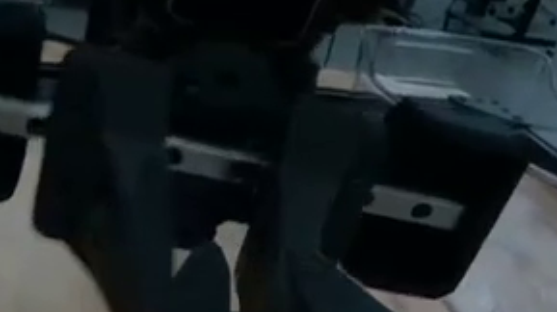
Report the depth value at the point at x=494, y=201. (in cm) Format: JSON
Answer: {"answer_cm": 20.0}
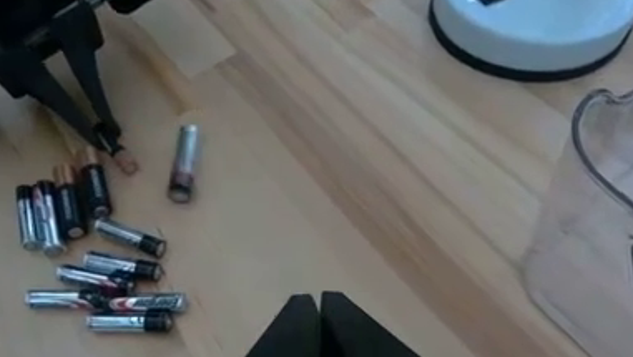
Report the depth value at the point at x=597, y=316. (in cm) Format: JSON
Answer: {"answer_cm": 26.9}
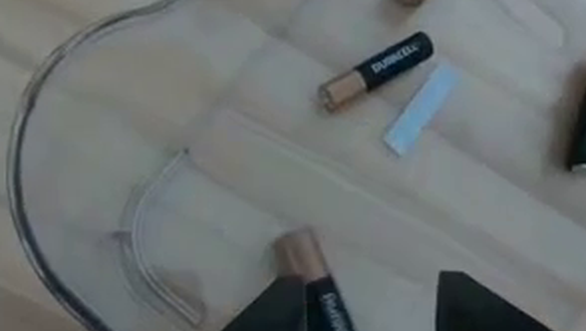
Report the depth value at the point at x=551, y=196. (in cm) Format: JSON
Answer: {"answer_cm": 23.8}
